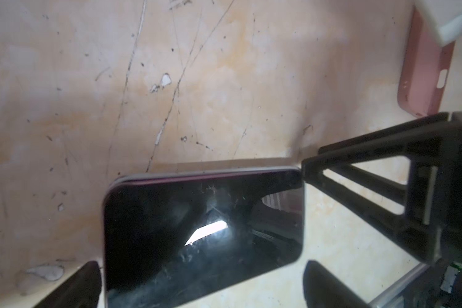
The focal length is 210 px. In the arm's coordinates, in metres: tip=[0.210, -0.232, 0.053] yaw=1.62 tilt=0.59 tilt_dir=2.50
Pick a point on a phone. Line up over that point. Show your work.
Phone: at (202, 238)
Where the gripper would land: (178, 246)
Error right in the picture ≈ 0.015 m
Error up in the picture ≈ 0.001 m
Picture right, in the arm's axes = (cos(yaw), sin(yaw)) = (cos(1.62), sin(1.62)) = (-0.049, 0.999)
Picture up, in the arm's axes = (-sin(yaw), cos(yaw)) = (-0.999, -0.049)
Move = error right * picture right + error up * picture up = 0.015 * (-0.049, 0.999) + 0.001 * (-0.999, -0.049) = (-0.002, 0.015) m
New position = tip + move = (0.210, -0.232) + (-0.002, 0.015) = (0.208, -0.217) m
Distance to move = sqrt((-0.002)^2 + 0.015^2) = 0.015 m
Lined up already (within 0.02 m)? 0.015 < 0.02, so yes
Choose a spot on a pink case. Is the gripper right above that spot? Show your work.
Pink case: at (423, 68)
Where the gripper would land: (178, 246)
Error right in the picture ≈ 0.292 m
Error up in the picture ≈ 0.140 m
Picture right, in the arm's axes = (cos(yaw), sin(yaw)) = (cos(1.62), sin(1.62)) = (-0.049, 0.999)
Picture up, in the arm's axes = (-sin(yaw), cos(yaw)) = (-0.999, -0.049)
Move = error right * picture right + error up * picture up = 0.292 * (-0.049, 0.999) + 0.140 * (-0.999, -0.049) = (-0.154, 0.285) m
New position = tip + move = (0.210, -0.232) + (-0.154, 0.285) = (0.056, 0.053) m
Distance to move = sqrt((-0.154)^2 + 0.285^2) = 0.324 m
Lined up (within 0.02 m)? 0.324 >= 0.02, so no
